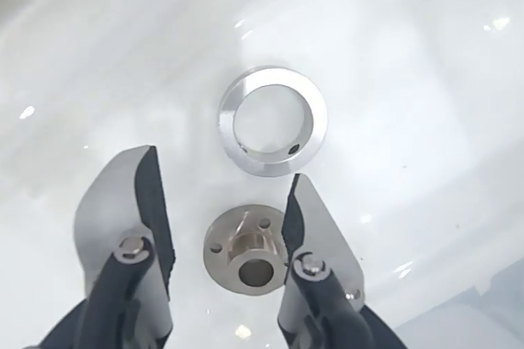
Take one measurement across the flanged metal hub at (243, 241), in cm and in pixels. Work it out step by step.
Real size ≈ 4.7 cm
Opposite edges: (240, 205), (248, 295)
Size in the image = √((248 - 240)² + (295 - 205)²) = 90 px
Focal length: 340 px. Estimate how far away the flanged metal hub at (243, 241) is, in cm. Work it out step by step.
Depth = focal length × real size / size in the image = 340 × 4.7 / 90 = 17.8 cm
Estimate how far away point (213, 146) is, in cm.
16.9
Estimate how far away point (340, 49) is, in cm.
15.2
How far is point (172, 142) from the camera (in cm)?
16.8
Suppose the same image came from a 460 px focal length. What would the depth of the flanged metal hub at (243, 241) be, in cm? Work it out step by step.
Depth = focal length × real size / size in the image = 460 × 4.7 / 90 = 24.0 cm
